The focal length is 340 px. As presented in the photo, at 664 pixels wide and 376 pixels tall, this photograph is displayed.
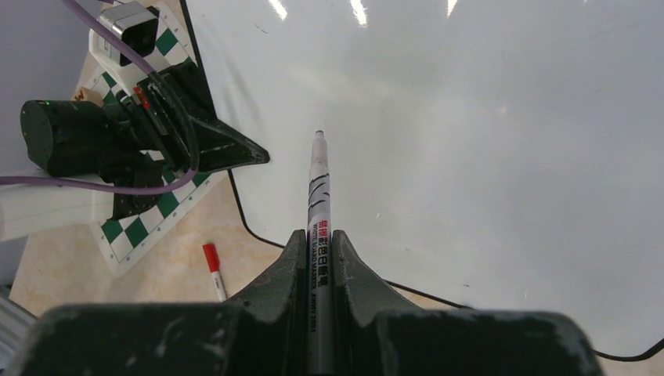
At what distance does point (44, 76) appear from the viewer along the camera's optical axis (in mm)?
614

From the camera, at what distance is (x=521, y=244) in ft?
0.854

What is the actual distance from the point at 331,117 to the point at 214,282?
12.42 inches

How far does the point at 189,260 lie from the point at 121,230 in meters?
0.142

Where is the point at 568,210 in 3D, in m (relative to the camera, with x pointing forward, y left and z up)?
(0.223, -0.158, -0.013)

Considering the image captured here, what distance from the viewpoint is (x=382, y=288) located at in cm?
8.4

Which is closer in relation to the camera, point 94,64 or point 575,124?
point 575,124

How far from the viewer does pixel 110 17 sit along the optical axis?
0.878 ft

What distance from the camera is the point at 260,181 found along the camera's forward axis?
355 millimetres

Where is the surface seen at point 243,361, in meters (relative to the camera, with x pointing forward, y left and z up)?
(0.035, 0.009, -0.018)

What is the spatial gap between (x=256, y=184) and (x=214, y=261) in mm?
174

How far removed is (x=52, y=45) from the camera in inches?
24.16

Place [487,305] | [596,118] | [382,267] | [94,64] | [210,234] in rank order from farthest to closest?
1. [94,64]
2. [210,234]
3. [382,267]
4. [487,305]
5. [596,118]

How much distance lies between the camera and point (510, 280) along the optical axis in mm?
298

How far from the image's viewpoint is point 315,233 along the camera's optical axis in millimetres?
128

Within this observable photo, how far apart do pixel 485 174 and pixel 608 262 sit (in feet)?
0.384

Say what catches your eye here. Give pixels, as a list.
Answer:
- marker [318,188]

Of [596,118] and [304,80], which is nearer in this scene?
[596,118]
